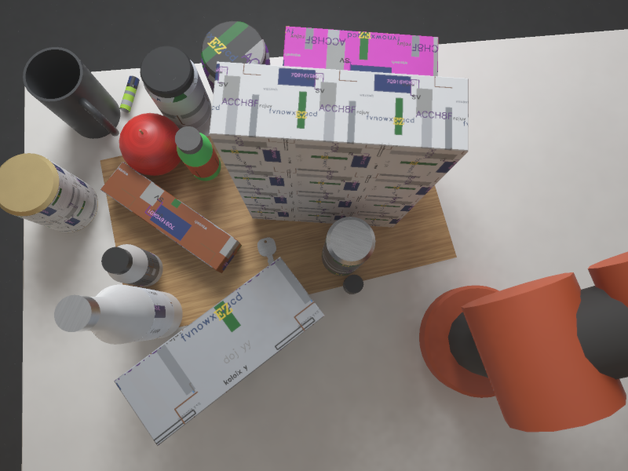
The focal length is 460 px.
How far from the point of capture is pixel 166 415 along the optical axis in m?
0.383

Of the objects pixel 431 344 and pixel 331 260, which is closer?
pixel 331 260

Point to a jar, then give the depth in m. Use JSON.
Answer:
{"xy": [176, 86], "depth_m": 0.542}

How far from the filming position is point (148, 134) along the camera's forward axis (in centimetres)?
57.0

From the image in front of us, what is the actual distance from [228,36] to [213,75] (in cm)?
4.9

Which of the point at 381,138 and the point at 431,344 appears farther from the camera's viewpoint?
the point at 431,344

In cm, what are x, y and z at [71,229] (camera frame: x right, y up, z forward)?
(-31.8, 0.8, 60.6)

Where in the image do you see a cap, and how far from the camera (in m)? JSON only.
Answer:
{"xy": [353, 284], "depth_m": 0.587}

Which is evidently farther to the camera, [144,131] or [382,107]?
[144,131]

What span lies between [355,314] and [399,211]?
0.157m

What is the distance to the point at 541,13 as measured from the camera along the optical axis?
1.761 meters

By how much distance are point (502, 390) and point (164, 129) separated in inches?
18.79

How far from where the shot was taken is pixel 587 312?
0.388 meters

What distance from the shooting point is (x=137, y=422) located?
1.910ft

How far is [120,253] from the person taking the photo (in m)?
0.516

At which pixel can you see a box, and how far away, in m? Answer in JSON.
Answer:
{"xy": [336, 140], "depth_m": 0.341}

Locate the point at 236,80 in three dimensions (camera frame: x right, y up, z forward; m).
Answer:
(-0.058, 0.117, 0.347)

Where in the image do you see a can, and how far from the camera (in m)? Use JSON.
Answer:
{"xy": [45, 193], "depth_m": 0.519}

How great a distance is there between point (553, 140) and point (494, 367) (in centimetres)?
39.6

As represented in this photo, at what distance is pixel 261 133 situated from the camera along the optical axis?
13.40 inches

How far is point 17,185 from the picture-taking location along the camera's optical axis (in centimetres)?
51.9
